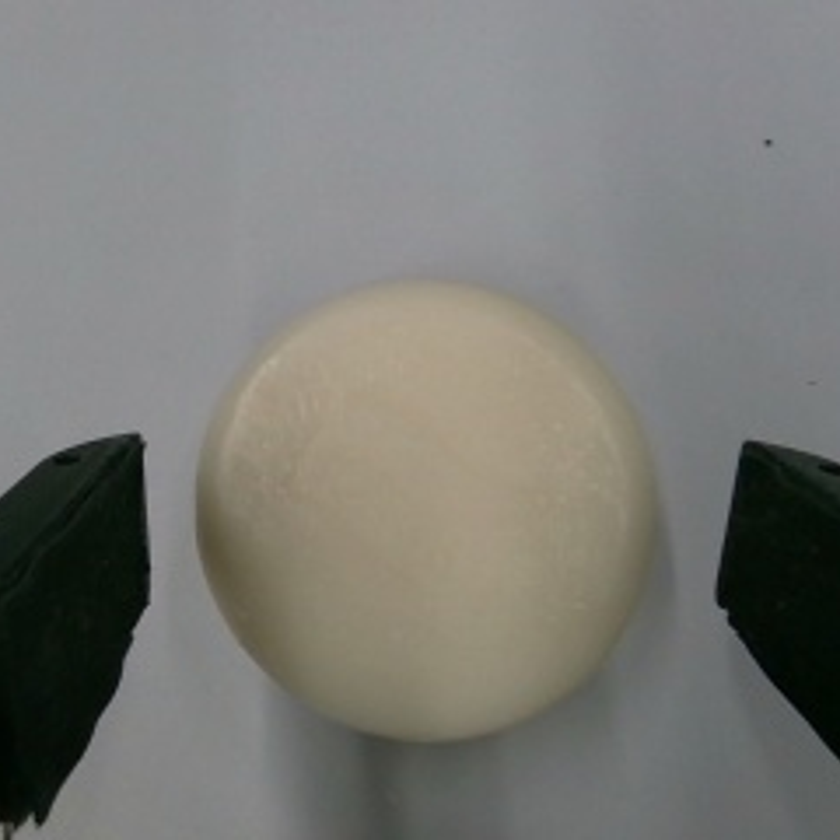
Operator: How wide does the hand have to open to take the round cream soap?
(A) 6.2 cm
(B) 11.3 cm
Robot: (A)
